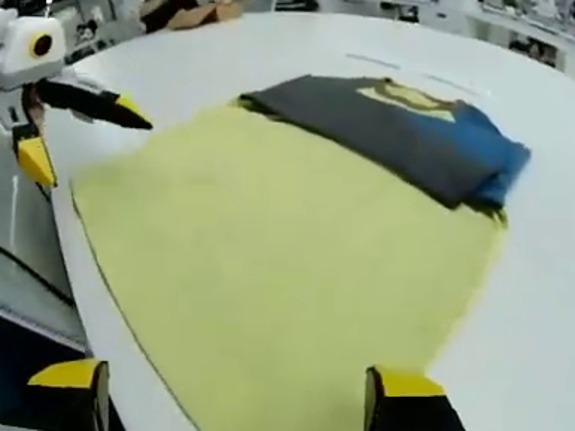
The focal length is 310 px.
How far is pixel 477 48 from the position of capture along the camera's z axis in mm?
659

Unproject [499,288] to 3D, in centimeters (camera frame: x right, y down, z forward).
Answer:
(13.5, 4.4, 16.2)

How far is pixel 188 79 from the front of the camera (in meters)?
0.533

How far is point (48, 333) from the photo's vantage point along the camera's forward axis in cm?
15.2

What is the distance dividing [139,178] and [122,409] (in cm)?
22.4

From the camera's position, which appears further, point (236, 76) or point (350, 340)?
point (236, 76)

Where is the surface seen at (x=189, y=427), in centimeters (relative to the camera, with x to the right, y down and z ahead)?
(-4.3, 10.5, 12.5)

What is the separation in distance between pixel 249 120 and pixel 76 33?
547.1 centimetres

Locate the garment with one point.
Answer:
(395,126)

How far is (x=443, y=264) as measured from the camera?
18.3 centimetres

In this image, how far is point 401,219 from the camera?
21.4 cm

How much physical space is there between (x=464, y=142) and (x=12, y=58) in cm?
43.4

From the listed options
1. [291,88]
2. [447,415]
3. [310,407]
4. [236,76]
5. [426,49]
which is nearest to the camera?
[447,415]

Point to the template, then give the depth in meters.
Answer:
(291, 269), 0.193 meters

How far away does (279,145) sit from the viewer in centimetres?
30.1

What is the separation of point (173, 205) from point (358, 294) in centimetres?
16.5

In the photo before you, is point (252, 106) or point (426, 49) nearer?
point (252, 106)

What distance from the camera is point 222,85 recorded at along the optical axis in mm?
473

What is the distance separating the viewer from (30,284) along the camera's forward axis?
0.164 metres
